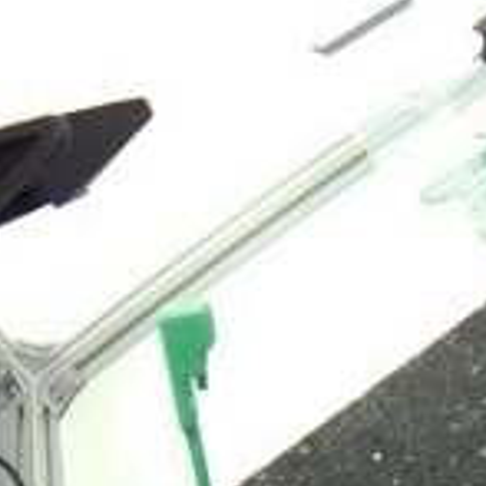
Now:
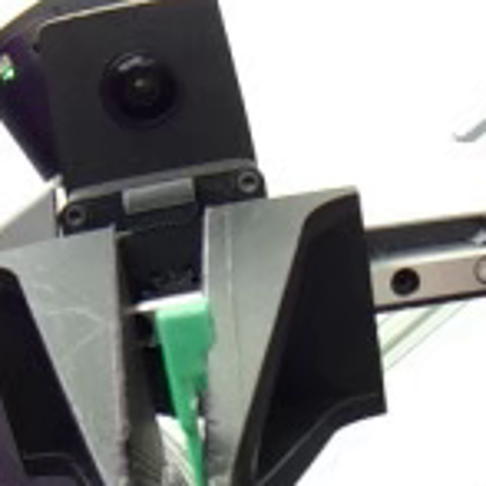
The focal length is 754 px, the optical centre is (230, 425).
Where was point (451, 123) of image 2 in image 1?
[311, 34]
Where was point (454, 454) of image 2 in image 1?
[288, 367]
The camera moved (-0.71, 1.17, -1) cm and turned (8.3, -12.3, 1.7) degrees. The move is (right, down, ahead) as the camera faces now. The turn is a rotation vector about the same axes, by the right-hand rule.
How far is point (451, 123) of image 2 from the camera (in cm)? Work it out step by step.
Match in image 1: (311, 34)
Lens distortion: too large to triangulate
Depth by eye: about 75.8 cm
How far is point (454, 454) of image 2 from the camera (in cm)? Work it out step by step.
Match in image 1: (288, 367)
Lens distortion: too large to triangulate
Depth by eye: about 57.3 cm
